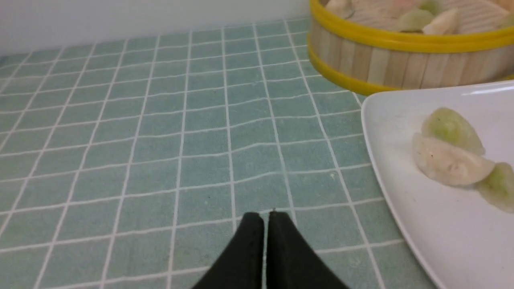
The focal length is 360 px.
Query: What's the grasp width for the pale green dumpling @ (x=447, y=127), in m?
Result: It measures about 0.025 m.
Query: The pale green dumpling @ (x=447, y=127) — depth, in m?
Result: The depth is 0.309 m.
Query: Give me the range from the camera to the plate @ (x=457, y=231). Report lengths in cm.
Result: I'd say 26.1 cm.
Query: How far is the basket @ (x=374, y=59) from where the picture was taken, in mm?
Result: Around 369 mm.
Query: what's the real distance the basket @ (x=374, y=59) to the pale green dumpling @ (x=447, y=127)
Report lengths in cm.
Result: The distance is about 10.3 cm.
